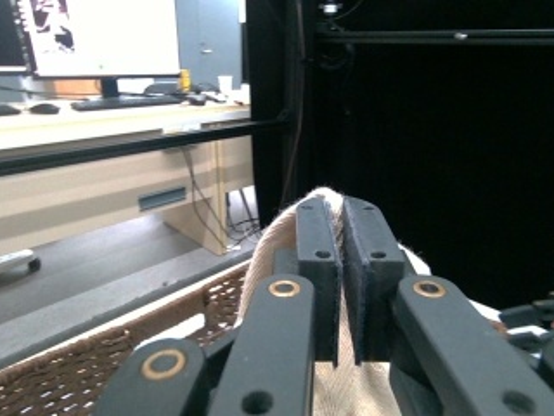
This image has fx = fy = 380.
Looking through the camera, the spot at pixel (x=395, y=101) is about 140 centimeters away.
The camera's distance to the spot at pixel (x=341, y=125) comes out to 162 centimeters.
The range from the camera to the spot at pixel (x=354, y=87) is 153 centimeters.
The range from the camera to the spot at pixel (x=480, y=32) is 105 centimeters.
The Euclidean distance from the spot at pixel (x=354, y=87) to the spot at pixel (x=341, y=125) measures 17 centimeters.
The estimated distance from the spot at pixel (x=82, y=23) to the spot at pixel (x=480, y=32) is 149 centimeters.
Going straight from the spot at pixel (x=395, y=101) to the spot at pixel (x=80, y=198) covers 124 centimeters.
